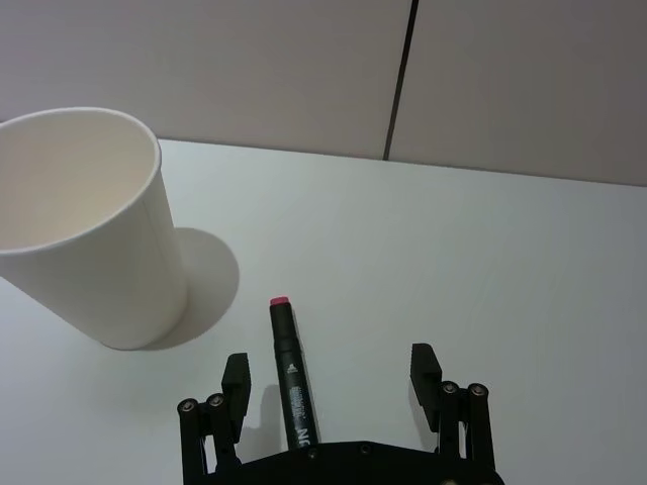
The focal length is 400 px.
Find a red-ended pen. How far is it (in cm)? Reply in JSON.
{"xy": [293, 378], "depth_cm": 21.9}
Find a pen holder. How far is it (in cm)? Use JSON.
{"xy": [86, 232], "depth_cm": 15.1}
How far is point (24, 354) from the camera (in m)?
0.245
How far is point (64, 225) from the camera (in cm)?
22.3
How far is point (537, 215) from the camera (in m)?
0.323
